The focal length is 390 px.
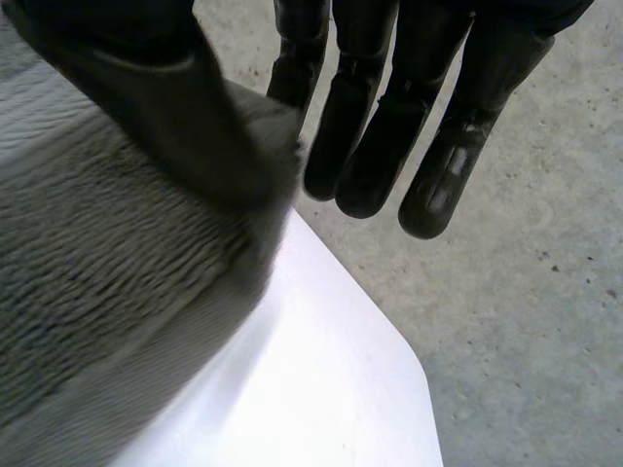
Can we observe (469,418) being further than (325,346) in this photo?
Yes

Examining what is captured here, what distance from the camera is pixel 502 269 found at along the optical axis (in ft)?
1.591

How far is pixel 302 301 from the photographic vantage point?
1.184 feet

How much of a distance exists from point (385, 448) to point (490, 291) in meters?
0.275

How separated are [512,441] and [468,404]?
81 millimetres

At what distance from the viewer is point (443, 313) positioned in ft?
1.676

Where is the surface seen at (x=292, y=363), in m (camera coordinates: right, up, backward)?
(-0.012, -0.100, -0.287)

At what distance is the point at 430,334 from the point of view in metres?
0.520

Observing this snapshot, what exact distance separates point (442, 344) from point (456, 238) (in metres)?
0.149

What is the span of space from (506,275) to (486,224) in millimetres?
73

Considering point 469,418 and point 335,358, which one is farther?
point 469,418

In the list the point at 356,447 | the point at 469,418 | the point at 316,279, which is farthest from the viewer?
the point at 469,418

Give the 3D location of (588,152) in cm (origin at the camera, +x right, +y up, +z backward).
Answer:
(32.3, 9.0, -43.8)

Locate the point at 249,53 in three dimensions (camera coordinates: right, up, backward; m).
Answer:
(-0.073, 0.222, -0.480)

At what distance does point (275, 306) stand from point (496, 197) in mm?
315

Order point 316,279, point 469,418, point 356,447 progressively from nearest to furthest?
1. point 356,447
2. point 316,279
3. point 469,418

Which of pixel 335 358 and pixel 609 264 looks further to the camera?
pixel 609 264

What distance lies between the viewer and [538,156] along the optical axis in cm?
44.8

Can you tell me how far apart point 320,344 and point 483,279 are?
0.268m

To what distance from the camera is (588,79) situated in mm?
422

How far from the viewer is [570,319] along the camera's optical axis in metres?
0.483

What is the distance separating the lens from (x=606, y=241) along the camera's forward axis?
0.455 metres

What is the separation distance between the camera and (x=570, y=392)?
50.3 cm
